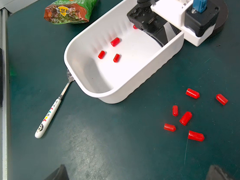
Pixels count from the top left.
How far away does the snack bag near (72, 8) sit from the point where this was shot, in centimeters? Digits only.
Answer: 39.7
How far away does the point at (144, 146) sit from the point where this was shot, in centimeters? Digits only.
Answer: 25.7
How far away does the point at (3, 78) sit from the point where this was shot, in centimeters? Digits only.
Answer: 43.1
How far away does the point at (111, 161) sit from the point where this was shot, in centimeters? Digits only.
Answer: 26.2
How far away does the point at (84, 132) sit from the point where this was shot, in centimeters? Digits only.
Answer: 30.1
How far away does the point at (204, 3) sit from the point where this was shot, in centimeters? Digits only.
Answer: 21.8
